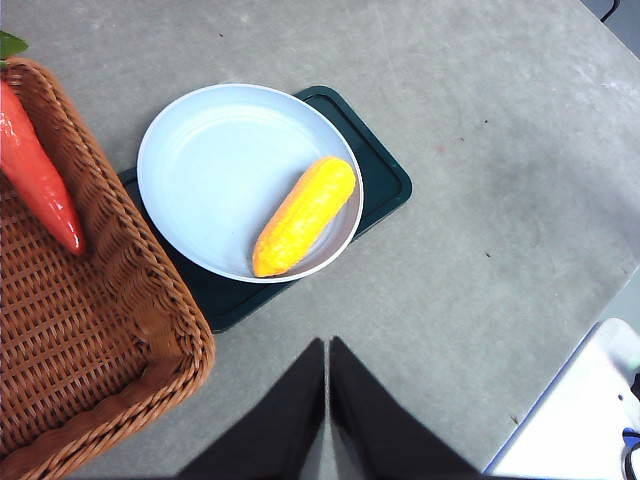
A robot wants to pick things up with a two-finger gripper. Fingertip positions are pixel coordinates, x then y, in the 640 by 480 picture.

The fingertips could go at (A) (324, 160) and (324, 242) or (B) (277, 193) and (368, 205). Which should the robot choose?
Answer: B

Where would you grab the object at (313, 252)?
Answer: [[279, 186], [369, 215]]

